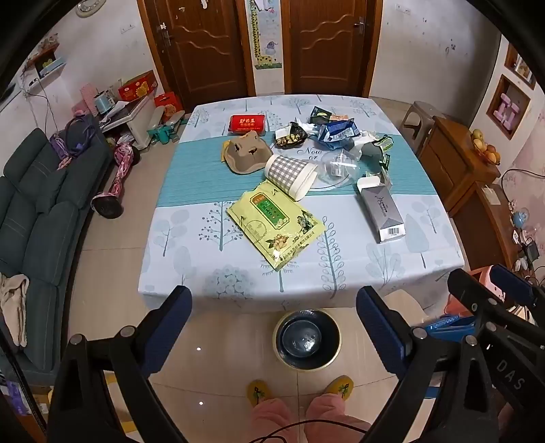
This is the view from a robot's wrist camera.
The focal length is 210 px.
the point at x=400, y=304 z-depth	88 centimetres
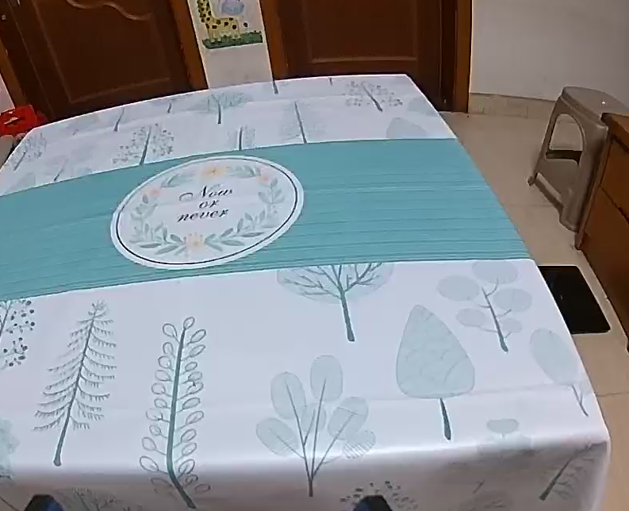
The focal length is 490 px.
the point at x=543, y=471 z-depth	31 centimetres
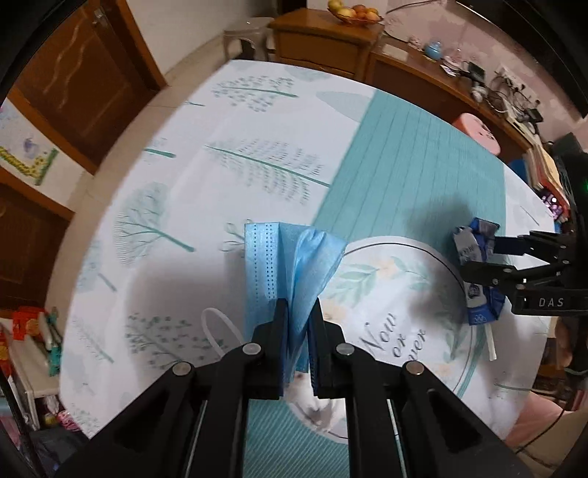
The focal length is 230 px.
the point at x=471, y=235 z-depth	15 centimetres
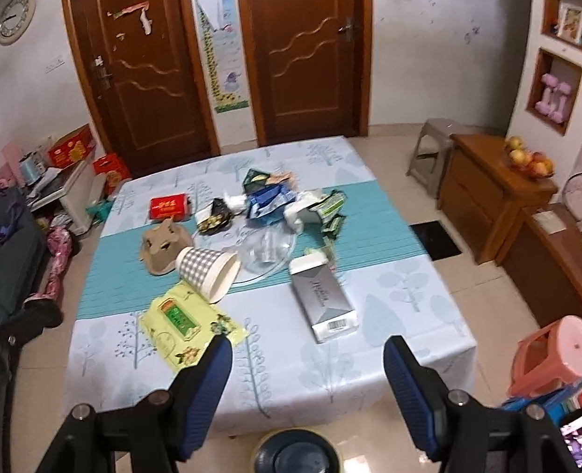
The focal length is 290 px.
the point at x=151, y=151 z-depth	216 centimetres
